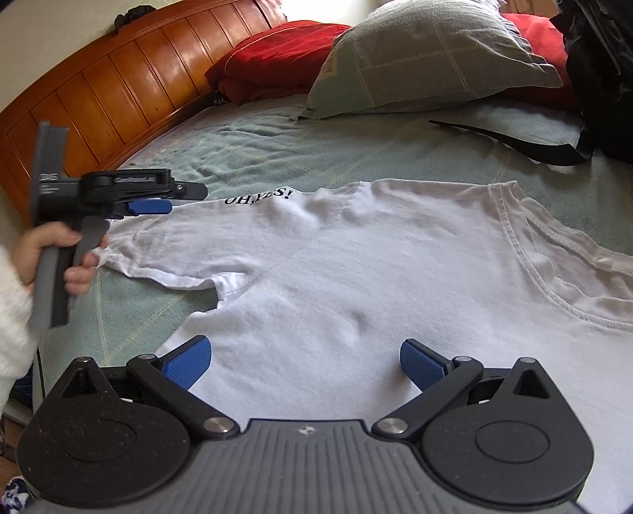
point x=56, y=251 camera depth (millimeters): 191
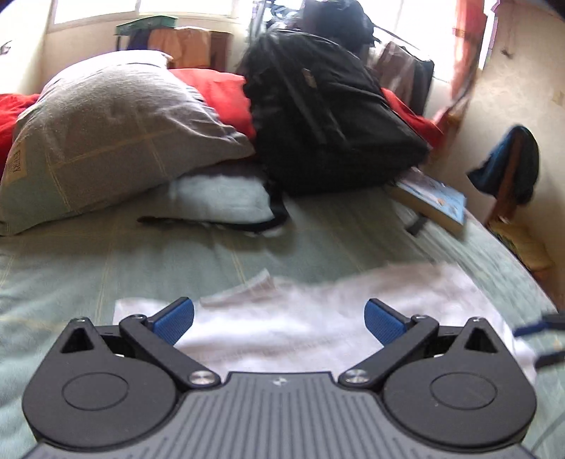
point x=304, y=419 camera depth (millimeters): 46
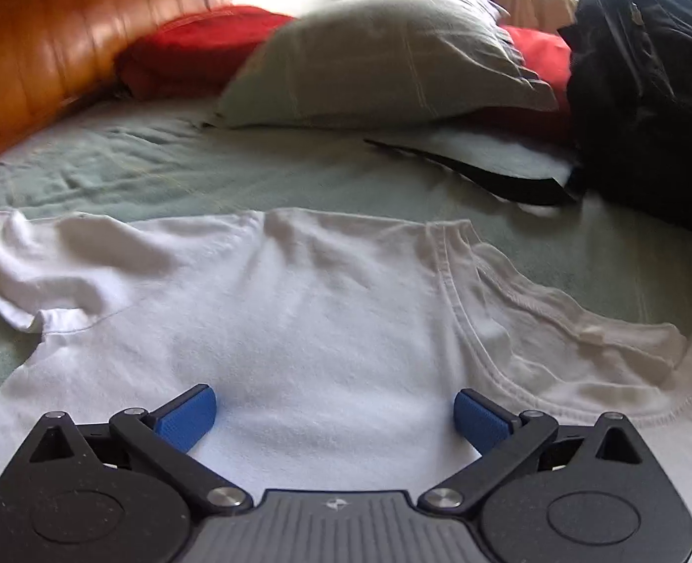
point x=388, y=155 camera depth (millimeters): 346
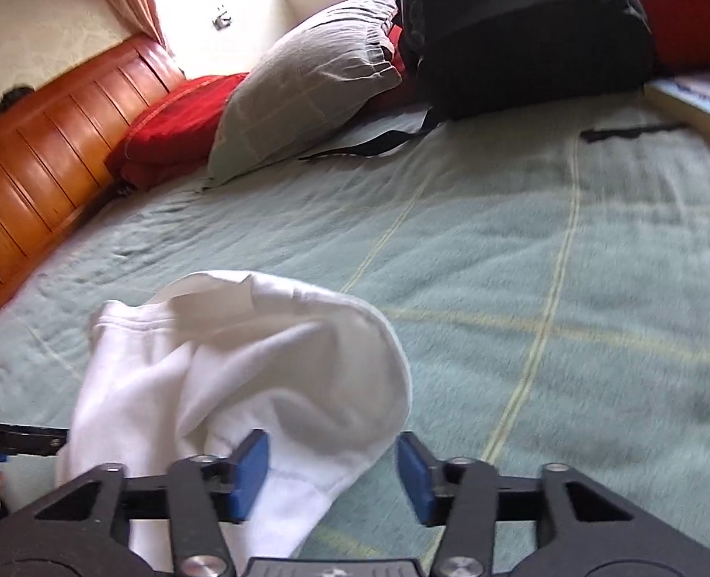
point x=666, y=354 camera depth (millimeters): 188
